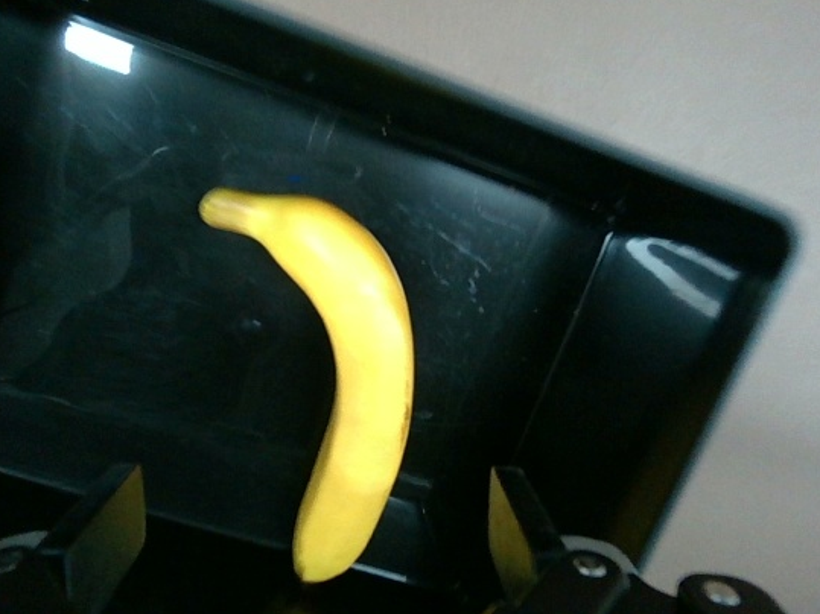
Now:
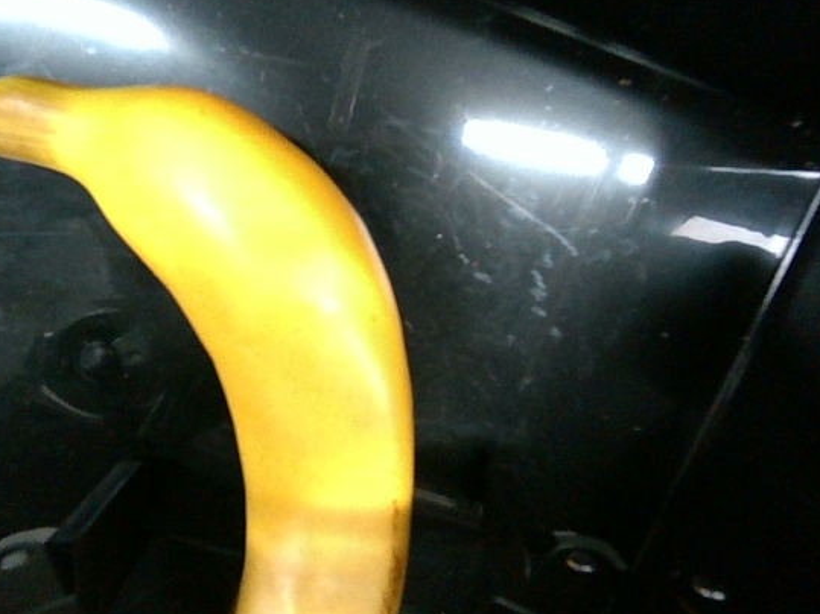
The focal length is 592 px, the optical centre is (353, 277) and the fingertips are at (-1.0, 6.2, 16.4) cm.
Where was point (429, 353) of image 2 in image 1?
[418, 321]
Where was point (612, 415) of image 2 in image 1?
[511, 352]
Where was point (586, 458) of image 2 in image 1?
[498, 374]
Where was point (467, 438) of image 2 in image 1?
[438, 364]
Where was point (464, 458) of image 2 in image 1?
[436, 375]
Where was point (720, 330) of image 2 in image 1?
[563, 308]
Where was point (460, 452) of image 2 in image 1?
[434, 372]
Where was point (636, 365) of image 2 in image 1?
[523, 326]
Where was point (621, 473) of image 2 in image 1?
[516, 382]
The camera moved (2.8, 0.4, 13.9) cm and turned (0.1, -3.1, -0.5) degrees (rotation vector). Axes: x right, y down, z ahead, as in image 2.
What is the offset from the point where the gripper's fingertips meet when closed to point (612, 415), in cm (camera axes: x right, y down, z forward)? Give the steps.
Same point in image 1: (511, 352)
Lens distortion: small
With the camera's turn undone = (511, 352) rotated by (-0.1, 3.1, 0.5) degrees = (545, 356)
Parallax in x = 545 − 612 = -67 px
Pixels from centre = 545 − 353 = 192 px
Depth = (focal length × move right − pixels from centre × move ahead) / parallax = (592 × 2.8 − 192 × 13.9) / (-67) = (1657.6 − 2668.8) / (-67) = -1011.2 / (-67) = 15.1 cm
Right of the camera = (x − centre x) × depth / focal length = (612 − 353) × 15.1 / 592 = 6.6 cm
Down from the camera = (y − centre y) × depth / focal length = (415 − 277) × 15.1 / 592 = 3.5 cm
Offset = (right, down, depth) − fingertips = (6.6, 3.5, 15.1) − (-1.0, 6.2, 16.4) = (7.6, -2.7, -1.3) cm
Between the fingers? no
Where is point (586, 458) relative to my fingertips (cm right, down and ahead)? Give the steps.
Same point in image 1: (498, 374)
Lens distortion: small
With the camera's turn undone = (498, 374) rotated by (-0.1, 3.1, 0.5) degrees = (532, 378)
Parallax in y = 378 − 458 = -80 px
Pixels from centre = 378 − 277 = 101 px
Depth = (focal length × move down − pixels from centre × move ahead) / parallax = (592 × 0.4 − 101 × 13.9) / (-80) = (236.8 − 1403.9) / (-80) = -1167.1 / (-80) = 14.6 cm
Right of the camera = (x − centre x) × depth / focal length = (586 − 353) × 14.6 / 592 = 5.7 cm
Down from the camera = (y − centre y) × depth / focal length = (458 − 277) × 14.6 / 592 = 4.5 cm
Offset = (right, down, depth) − fingertips = (5.7, 4.5, 14.6) − (-1.0, 6.2, 16.4) = (6.7, -1.7, -1.8) cm
Between the fingers? no
